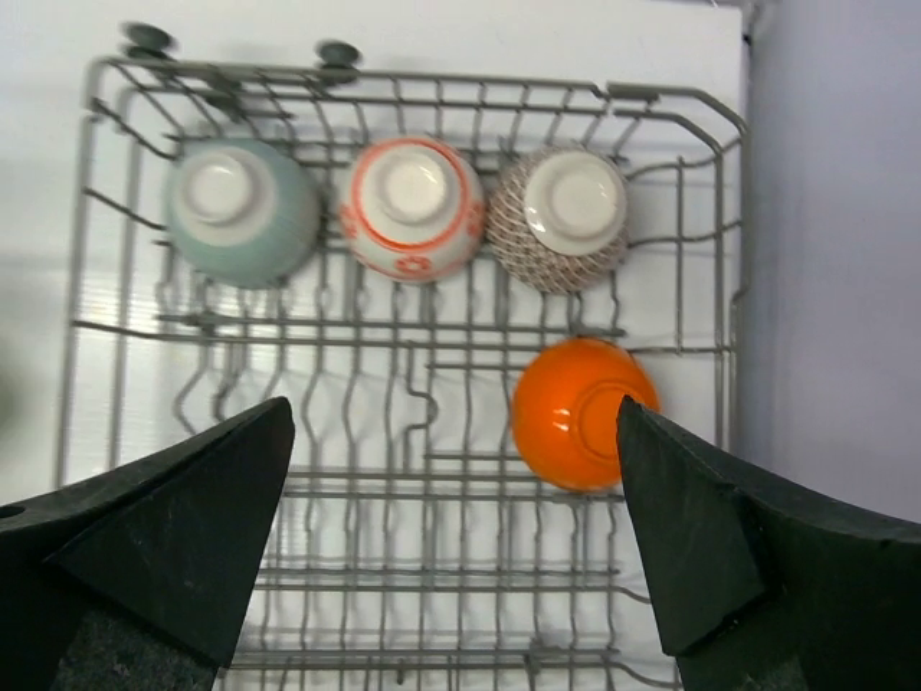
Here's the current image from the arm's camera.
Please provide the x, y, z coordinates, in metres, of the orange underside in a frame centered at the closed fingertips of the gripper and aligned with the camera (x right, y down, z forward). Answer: [0.081, 0.027, 0.233]
